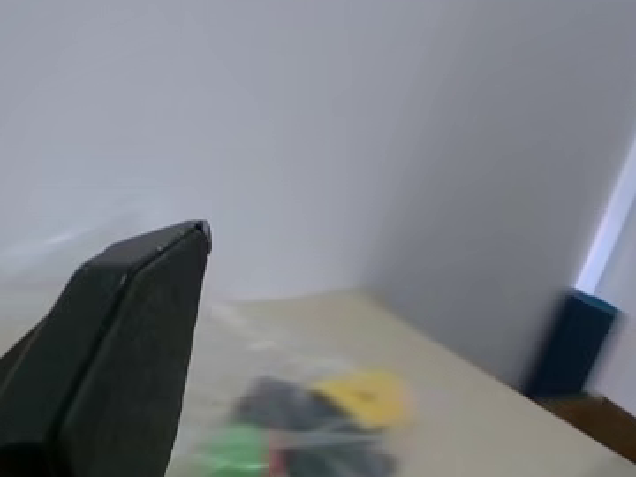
What's the 3D distance the spot at [439, 121] to the spot at [57, 433] in centimeters? Use a full sentence. Answer: The real-world distance between the spot at [439, 121] and the spot at [57, 433] is approximately 87.8 centimetres.
Verify: the spot at [400, 165] has smaller depth from the camera than the spot at [324, 446]. Answer: Nope.
So how far away from us is the spot at [386, 407] in this picture in centimeters? Use a full sentence. Answer: The distance between the lens and the spot at [386, 407] is 55.5 centimetres.
Tell me: the spot at [439, 121] or the spot at [52, 322], which is nearer the camera? Use a full sentence. Answer: Depth-wise, of the spot at [439, 121] and the spot at [52, 322], the nearer is the spot at [52, 322].
How far off is the spot at [175, 364] from whoever took this picture in centimeters? Tell me briefly. Answer: The depth of the spot at [175, 364] is 9.3 centimetres.
distance camera the spot at [57, 433]
In centimeters, please. Use a full sentence. Answer: The camera sees the spot at [57, 433] at a depth of 6.3 centimetres.
